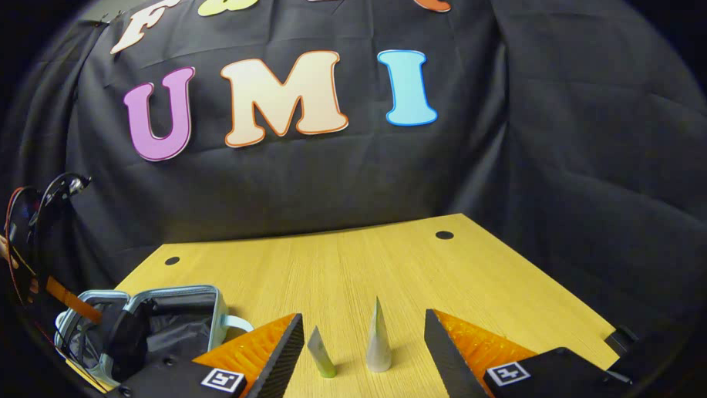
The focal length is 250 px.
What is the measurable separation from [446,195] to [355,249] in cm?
40.1

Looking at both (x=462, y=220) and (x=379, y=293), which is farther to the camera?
(x=462, y=220)

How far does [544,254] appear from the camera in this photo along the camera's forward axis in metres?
0.714

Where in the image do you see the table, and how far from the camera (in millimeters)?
[361,271], 561 millimeters

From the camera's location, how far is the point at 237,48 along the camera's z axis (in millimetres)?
566

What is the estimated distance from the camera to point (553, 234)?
26.72 inches

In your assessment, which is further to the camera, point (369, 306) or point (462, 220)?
point (462, 220)

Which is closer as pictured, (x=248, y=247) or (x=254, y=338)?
(x=254, y=338)

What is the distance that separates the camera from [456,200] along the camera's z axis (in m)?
0.843

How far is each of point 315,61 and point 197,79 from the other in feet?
1.228

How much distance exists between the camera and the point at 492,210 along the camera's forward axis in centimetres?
87.7

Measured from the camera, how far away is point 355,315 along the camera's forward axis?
0.415 m

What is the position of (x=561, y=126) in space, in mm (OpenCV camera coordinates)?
(705, -295, 583)

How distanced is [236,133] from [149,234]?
1.787 feet

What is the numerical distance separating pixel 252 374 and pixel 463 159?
87.9 cm

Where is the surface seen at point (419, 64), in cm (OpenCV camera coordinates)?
(21.0, -50.7, 68.3)

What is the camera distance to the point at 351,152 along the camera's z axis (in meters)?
0.725

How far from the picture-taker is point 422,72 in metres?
0.693
